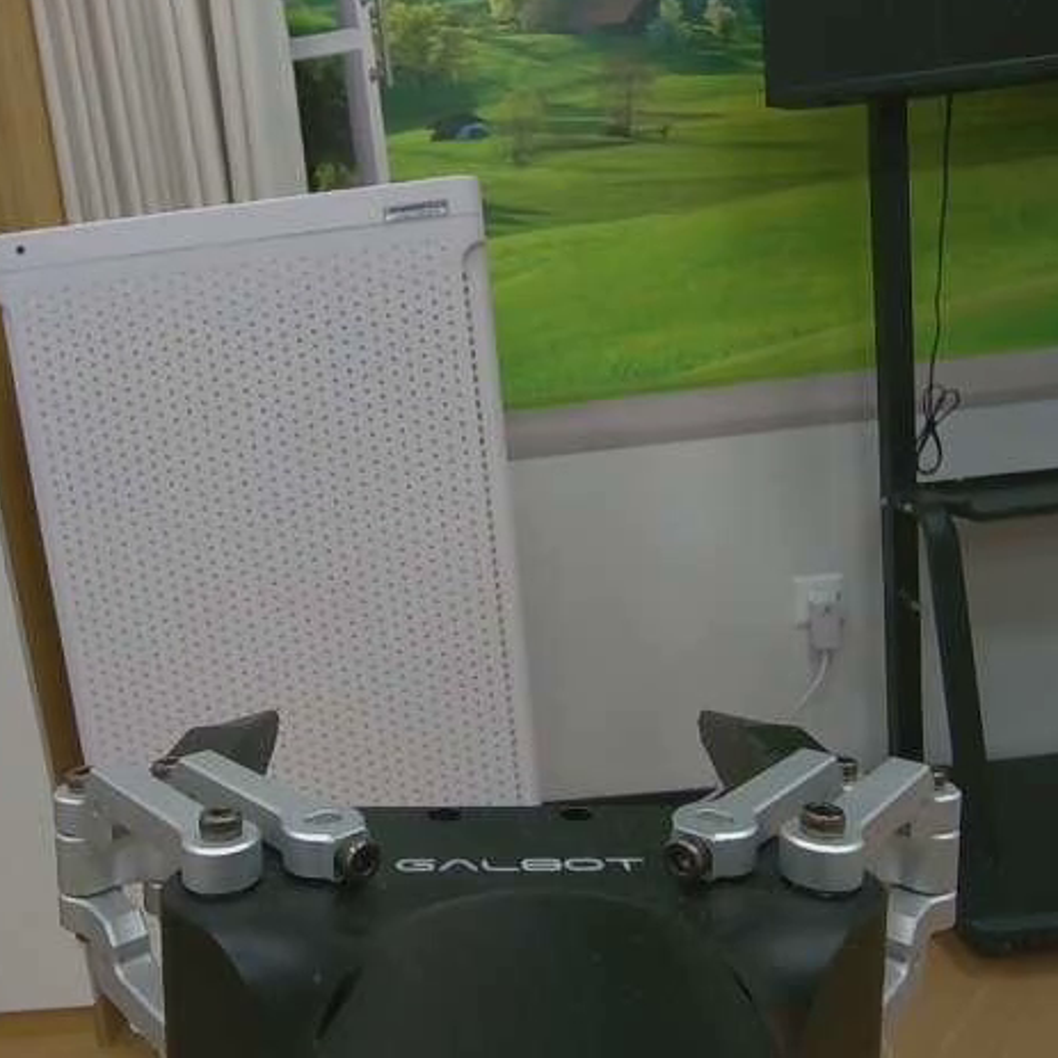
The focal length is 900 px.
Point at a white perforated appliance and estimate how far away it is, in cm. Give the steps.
Location: (261, 401)
Opposite edges: (43, 534), (505, 488)
Apparent size = √((505 − 43)² + (534 − 488)²) = 464 px
True size ≈ 54.1 cm
Distance = focal length × true size / apparent size = 900 × 54.1 / 464 = 104.9 cm
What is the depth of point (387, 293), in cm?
98.4
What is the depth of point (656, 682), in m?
1.59
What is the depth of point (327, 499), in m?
1.03
